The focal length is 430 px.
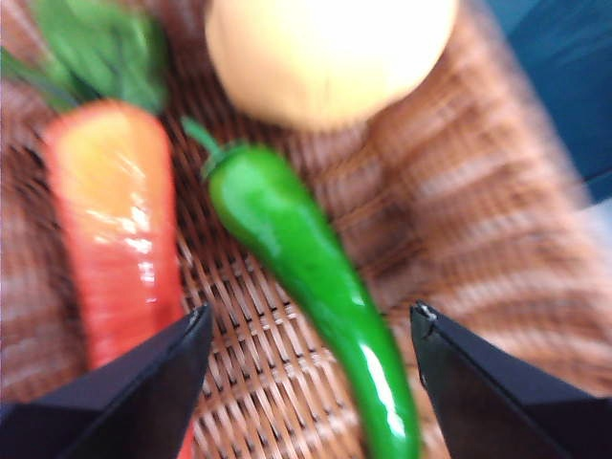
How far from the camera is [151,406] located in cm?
9.2

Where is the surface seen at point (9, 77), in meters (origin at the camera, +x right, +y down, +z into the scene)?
(-0.119, -0.060, 0.170)

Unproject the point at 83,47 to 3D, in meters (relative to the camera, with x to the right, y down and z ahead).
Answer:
(-0.086, -0.068, 0.163)

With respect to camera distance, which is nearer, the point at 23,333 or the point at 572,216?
the point at 572,216

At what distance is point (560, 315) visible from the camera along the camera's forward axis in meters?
0.148

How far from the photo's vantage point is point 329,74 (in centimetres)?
14.5

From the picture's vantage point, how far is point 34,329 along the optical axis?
0.177 m

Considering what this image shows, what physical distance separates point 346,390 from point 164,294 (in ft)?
0.277

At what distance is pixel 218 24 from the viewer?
0.156 metres

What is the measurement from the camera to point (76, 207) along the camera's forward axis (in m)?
0.150

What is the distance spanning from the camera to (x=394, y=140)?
0.600 feet

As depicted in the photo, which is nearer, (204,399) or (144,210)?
(144,210)

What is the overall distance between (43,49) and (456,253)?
0.589ft

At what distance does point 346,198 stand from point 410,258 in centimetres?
3.8

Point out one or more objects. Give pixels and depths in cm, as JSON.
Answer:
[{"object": "orange-red carrot", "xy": [113, 225], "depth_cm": 15.3}, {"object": "tan potato", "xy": [329, 52], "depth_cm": 14.0}, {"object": "pepper", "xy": [303, 273], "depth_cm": 15.8}]

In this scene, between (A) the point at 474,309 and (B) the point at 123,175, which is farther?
(A) the point at 474,309

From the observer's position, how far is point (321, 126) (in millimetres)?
164

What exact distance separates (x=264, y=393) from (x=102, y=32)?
0.155 m
